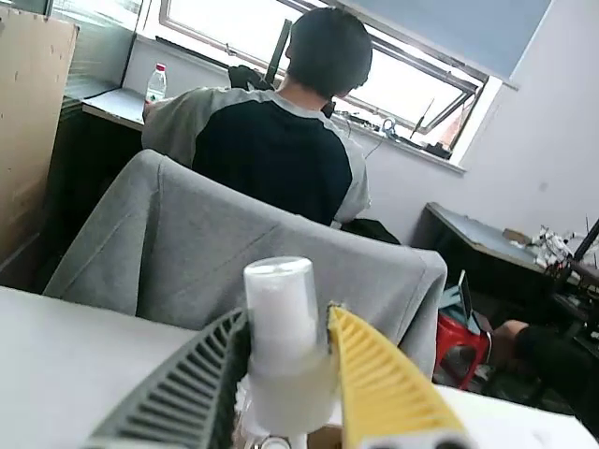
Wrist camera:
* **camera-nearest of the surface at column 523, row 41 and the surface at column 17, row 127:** The surface at column 17, row 127.
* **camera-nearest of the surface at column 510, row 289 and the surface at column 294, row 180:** The surface at column 294, row 180.
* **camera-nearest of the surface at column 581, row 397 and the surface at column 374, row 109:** The surface at column 581, row 397.
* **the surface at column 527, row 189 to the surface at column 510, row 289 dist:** 0.47 meters.
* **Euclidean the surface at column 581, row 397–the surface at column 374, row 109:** 1.25 meters.
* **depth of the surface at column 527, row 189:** 1.85 meters.
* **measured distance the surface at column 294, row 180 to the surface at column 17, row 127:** 0.61 meters.
